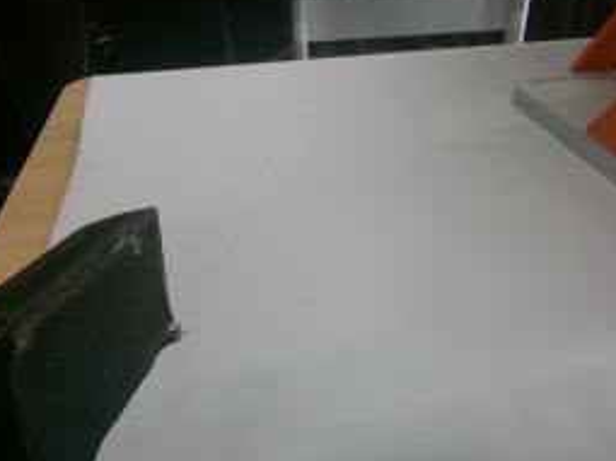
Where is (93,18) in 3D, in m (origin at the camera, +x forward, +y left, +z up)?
(1.500, 0.590, 0.590)

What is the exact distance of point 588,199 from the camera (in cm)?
22.5

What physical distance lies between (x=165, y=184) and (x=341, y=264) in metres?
0.104

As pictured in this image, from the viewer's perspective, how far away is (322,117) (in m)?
0.311

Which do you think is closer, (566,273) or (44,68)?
(566,273)

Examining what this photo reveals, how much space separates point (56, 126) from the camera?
1.186 ft

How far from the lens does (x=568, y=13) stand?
2336mm

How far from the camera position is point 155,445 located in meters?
0.146

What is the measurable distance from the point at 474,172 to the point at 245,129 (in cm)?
13.1

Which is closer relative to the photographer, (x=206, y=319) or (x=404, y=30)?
(x=206, y=319)

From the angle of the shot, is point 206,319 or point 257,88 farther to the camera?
point 257,88

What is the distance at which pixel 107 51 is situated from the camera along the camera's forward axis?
1.658m

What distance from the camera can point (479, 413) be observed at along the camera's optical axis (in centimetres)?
14.5

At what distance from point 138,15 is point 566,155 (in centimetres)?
179.9

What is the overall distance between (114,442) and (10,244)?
14.7 centimetres

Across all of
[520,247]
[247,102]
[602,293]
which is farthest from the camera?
[247,102]

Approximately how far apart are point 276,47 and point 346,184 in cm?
174.0

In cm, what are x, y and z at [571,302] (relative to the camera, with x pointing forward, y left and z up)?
(17.6, -9.2, -2.6)

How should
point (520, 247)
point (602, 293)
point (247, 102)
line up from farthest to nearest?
point (247, 102) → point (520, 247) → point (602, 293)

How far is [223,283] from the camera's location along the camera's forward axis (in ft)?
0.647

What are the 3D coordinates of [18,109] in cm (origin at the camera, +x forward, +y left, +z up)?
(147.3, 76.7, 32.4)

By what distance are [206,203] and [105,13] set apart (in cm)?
171.1

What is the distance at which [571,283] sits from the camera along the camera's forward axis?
7.20 inches
